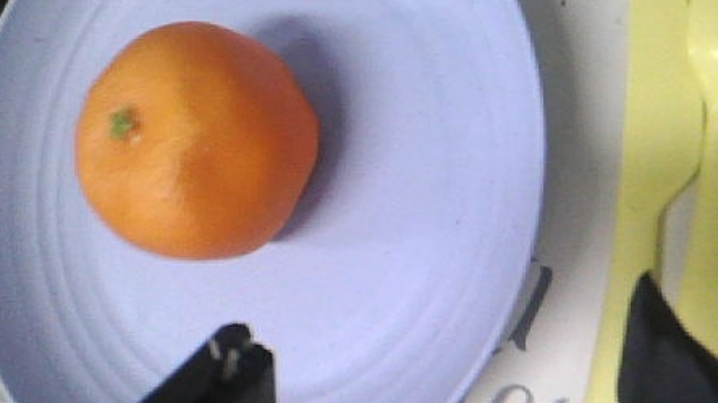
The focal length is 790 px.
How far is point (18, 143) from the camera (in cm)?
30.4
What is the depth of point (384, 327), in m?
0.256
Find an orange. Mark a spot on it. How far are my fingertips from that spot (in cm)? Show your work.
Where the fingertips would meet: pixel (445, 376), depth ≈ 11.7 cm
Orange: pixel (198, 127), depth ≈ 21.6 cm
Forward = object depth - fingertip depth = 21.6 - 11.7 = 9.9 cm
Right of the fingertips ≈ -6.5 cm
Down from the fingertips ≈ -4.0 cm
Total distance = √(forward² + right² + down²) = √(9.9² + (-6.5)² + (-4.0)²) = 12.5 cm
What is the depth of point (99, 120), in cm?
23.0
